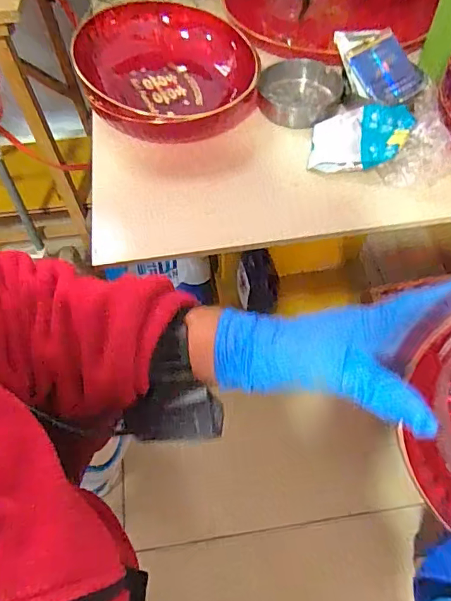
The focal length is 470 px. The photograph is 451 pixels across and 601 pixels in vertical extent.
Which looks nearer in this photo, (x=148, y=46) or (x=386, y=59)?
(x=386, y=59)

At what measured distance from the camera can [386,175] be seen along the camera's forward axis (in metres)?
0.48

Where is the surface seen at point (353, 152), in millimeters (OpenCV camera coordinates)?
(132, -154, 478)

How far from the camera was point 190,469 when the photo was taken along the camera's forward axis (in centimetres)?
85.7

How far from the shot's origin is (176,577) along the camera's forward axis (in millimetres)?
767

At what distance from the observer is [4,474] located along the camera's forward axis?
0.828 ft

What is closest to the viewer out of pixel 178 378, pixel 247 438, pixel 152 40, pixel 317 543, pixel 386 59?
pixel 178 378

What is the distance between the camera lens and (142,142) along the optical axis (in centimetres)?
52.2

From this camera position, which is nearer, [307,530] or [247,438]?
[307,530]

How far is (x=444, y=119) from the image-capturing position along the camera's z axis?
48.3 cm

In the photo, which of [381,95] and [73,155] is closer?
[381,95]

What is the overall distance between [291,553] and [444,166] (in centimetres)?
64.6

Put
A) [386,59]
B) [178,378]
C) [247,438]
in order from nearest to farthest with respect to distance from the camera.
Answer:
[178,378]
[386,59]
[247,438]

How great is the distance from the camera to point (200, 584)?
76.7 cm

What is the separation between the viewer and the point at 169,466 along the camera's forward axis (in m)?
0.85

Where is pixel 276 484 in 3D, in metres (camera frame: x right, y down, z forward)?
(0.090, 0.325, 0.853)

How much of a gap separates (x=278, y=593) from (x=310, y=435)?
254 millimetres

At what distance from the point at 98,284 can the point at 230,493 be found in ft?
1.97

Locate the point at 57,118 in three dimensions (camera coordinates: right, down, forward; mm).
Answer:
(-401, -434, 1079)

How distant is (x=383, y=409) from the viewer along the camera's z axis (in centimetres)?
28.9

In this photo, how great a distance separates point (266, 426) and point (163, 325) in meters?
0.61

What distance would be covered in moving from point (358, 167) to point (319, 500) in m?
0.59

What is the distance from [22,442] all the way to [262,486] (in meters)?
0.65
